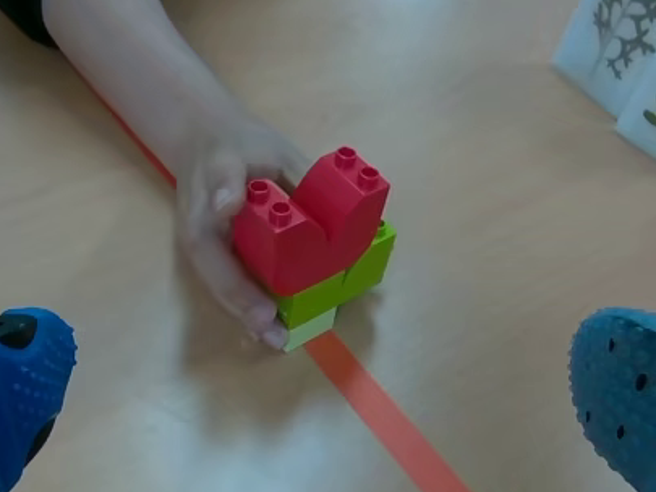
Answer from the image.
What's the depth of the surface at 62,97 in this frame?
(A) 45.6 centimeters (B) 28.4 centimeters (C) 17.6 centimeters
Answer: (A) 45.6 centimeters
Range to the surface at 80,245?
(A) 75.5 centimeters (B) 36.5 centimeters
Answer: (B) 36.5 centimeters
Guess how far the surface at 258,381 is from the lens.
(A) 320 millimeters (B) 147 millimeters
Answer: (A) 320 millimeters
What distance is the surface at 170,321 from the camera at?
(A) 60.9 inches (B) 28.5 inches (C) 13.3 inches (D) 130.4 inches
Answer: (C) 13.3 inches
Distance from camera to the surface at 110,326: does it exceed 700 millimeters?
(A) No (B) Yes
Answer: (A) No
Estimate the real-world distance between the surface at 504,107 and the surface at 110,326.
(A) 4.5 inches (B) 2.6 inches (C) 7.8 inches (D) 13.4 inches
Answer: (D) 13.4 inches
